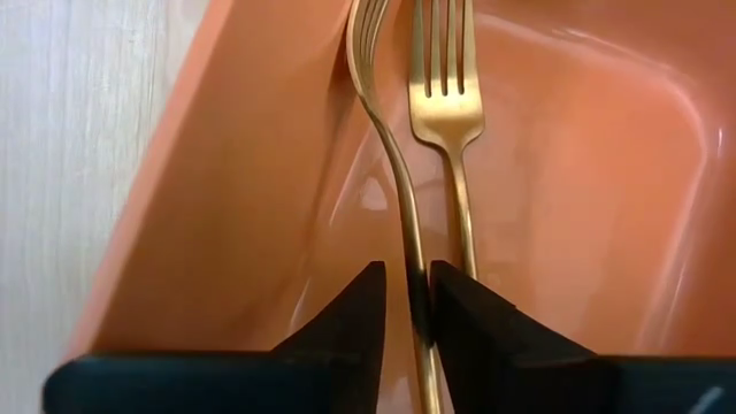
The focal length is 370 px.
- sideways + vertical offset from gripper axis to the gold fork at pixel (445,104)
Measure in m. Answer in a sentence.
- The gripper should go 0.01 meters to the right and 0.05 meters up.
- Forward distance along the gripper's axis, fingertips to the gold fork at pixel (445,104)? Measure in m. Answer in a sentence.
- The gripper's remaining advance to be level with the gold fork at pixel (445,104) is 0.03 meters.
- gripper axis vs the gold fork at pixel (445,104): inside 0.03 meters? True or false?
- false
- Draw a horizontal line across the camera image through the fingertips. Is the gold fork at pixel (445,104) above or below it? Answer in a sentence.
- In the camera image, the gold fork at pixel (445,104) is above the fingertips.
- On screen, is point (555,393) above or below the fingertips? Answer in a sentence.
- Point (555,393) appears below the fingertips in the picture.
